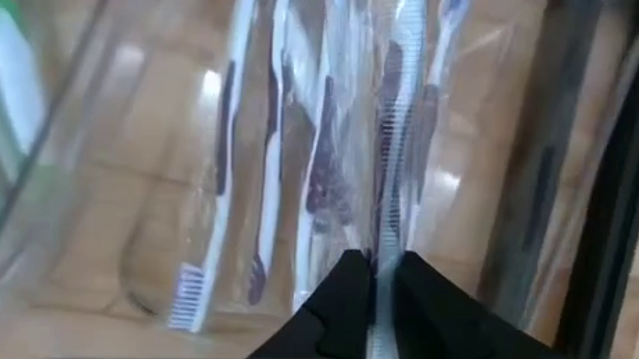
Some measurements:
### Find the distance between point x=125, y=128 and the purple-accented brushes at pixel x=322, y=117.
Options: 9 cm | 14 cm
9 cm

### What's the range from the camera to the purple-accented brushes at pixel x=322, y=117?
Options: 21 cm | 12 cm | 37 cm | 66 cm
21 cm

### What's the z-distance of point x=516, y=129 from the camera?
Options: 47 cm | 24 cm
24 cm

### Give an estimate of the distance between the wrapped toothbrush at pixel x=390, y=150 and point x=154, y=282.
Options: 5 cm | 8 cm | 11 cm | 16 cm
16 cm

